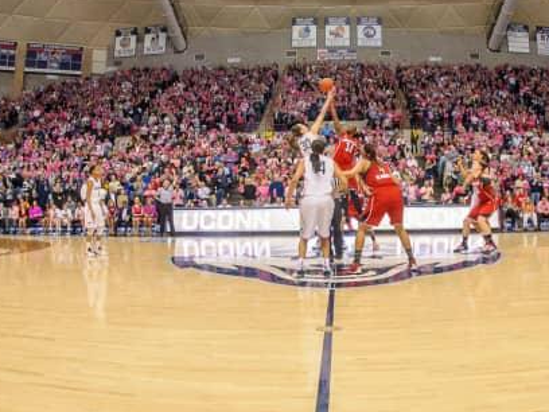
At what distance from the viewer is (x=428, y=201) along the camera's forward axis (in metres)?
20.0

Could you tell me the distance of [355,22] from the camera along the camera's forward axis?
33845 millimetres

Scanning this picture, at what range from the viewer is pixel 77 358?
402 centimetres

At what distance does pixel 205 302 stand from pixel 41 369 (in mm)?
2404

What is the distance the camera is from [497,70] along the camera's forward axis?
105 feet

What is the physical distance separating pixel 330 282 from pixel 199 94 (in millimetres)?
26076

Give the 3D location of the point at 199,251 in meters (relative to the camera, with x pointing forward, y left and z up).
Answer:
(12.50, 1.47, -0.88)

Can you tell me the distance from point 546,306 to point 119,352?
3.69 meters

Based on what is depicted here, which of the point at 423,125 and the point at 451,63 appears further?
the point at 451,63

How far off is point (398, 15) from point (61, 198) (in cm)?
2134

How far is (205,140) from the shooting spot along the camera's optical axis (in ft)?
87.5

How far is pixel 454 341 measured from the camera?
4160 mm

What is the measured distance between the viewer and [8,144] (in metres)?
33.7

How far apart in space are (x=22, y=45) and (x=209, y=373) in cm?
3637

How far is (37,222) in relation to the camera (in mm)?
22802

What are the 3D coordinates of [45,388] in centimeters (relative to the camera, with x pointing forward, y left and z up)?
(339, 119, -94)

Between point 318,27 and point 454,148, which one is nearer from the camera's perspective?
point 454,148

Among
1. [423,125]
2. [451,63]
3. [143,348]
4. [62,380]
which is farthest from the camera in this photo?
[451,63]

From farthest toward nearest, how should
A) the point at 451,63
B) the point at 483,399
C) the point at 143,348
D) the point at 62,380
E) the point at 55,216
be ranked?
the point at 451,63
the point at 55,216
the point at 143,348
the point at 62,380
the point at 483,399

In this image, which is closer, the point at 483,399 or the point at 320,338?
the point at 483,399

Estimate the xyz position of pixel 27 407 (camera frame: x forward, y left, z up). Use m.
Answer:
(3.07, 1.15, -0.94)

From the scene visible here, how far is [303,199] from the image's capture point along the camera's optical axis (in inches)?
311

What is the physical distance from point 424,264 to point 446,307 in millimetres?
3583
